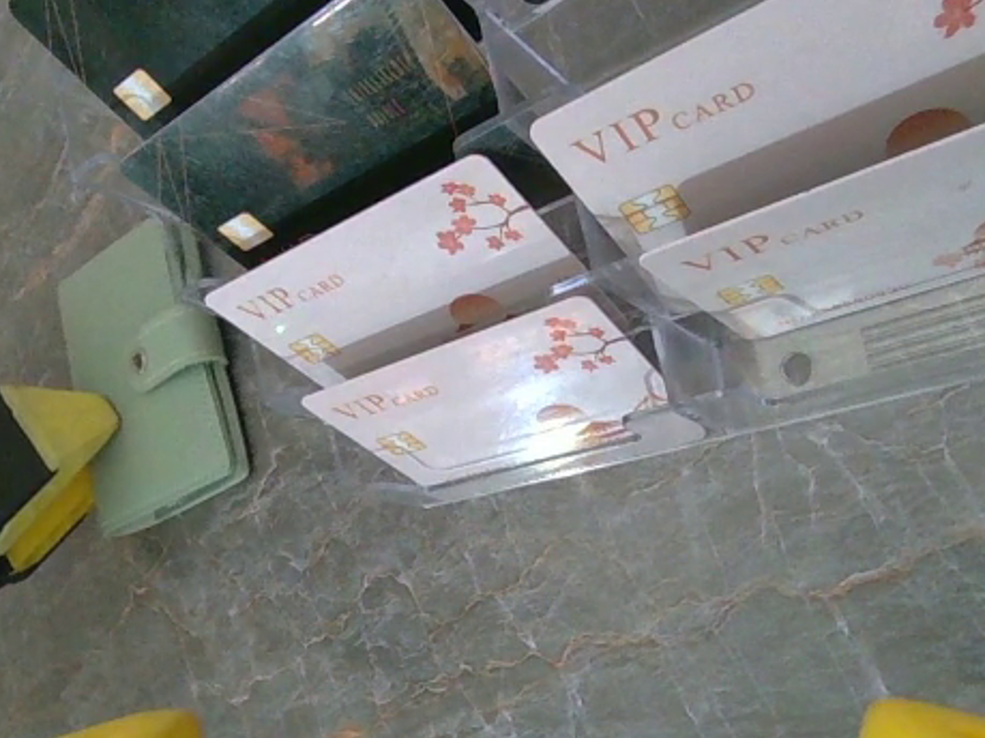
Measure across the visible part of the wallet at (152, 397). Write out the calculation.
Real size ≈ 11.0 cm
Opposite edges: (118, 241), (178, 513)
Size in the image = √((178 - 118)² + (513 - 241)²) = 279 px
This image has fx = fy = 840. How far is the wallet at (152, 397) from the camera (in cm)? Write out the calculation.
Depth = focal length · real size / size in the image = 840 · 11.0 / 279 = 33.1 cm
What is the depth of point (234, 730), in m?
0.301
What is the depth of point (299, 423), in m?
0.283
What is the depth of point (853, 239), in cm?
14.6
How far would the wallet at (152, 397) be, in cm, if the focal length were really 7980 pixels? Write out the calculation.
Depth = focal length · real size / size in the image = 7980 · 11.0 / 279 = 314.6 cm
